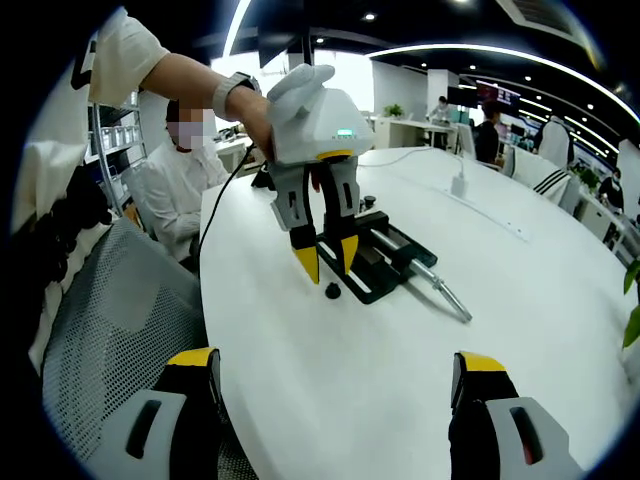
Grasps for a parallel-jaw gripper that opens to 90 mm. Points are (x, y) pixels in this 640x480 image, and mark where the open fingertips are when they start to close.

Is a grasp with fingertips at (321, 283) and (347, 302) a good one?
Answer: Yes

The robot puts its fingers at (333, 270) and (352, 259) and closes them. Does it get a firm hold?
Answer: No

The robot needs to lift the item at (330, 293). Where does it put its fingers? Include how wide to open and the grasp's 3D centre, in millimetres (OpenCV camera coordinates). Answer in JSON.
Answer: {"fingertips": [[311, 299], [353, 285]], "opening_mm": 54, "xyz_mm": [2, 47, 251]}

